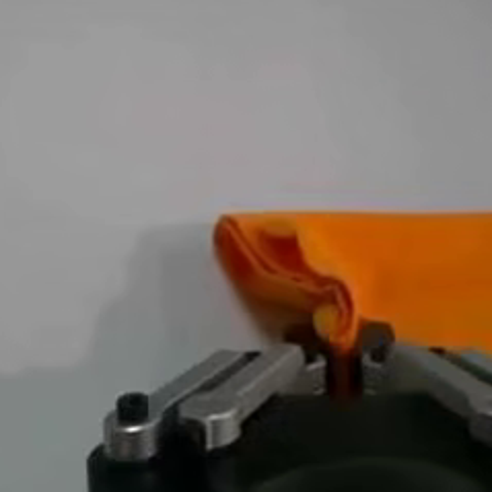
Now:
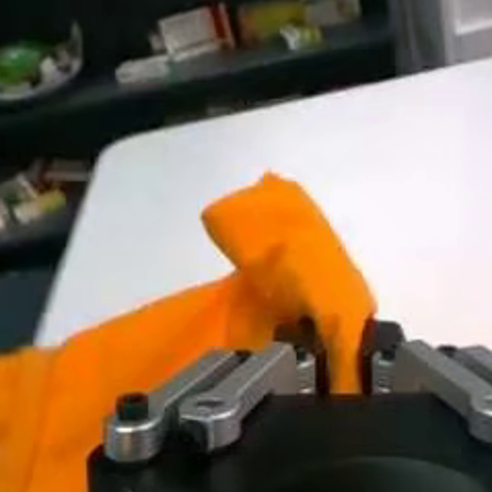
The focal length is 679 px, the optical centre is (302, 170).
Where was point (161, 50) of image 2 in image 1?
out of view
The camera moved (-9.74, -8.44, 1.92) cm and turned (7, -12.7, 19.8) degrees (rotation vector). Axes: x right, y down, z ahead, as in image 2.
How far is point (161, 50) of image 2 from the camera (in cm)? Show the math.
Match in image 1: out of view, so can't triangulate
Estimated depth ≈ 178.5 cm
